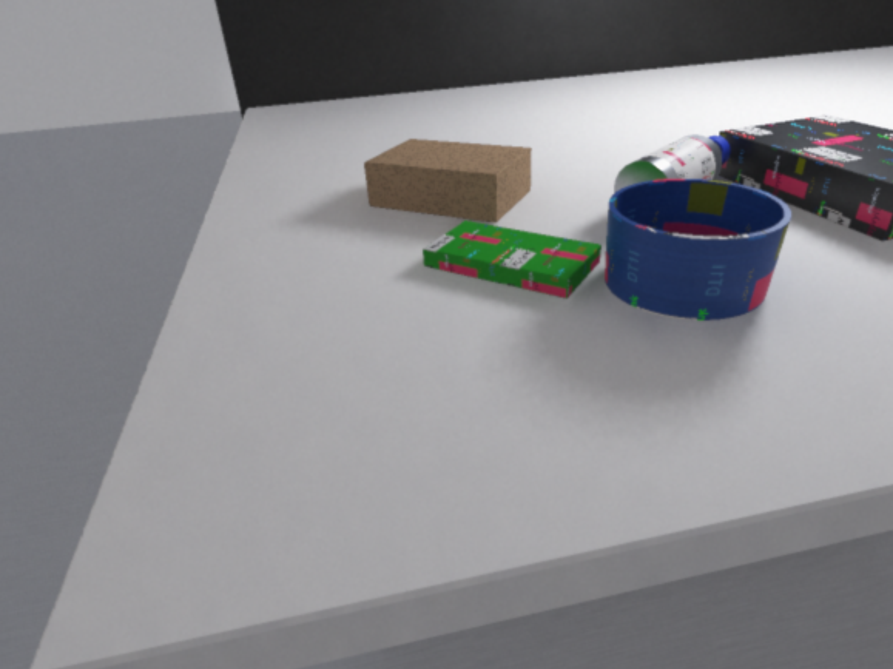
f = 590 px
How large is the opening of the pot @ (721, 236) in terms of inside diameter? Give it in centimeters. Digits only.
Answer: 9.7
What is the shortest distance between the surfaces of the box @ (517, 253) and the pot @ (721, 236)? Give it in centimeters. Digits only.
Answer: 0.7
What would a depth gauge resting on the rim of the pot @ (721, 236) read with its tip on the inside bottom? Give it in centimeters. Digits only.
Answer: 5.0
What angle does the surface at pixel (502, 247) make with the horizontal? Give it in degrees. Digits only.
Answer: 0
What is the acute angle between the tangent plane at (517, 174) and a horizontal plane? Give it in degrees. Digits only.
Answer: 90
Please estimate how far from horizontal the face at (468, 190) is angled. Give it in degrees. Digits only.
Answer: 90
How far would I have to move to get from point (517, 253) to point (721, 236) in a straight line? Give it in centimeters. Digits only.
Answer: 13.2
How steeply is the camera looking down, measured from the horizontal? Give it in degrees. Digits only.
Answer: 32
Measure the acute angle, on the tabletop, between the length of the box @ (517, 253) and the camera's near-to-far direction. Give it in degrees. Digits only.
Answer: 56
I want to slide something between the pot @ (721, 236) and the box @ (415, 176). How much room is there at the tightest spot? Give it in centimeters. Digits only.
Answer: 11.3
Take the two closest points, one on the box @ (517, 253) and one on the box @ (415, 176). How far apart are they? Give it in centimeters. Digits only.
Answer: 3.5
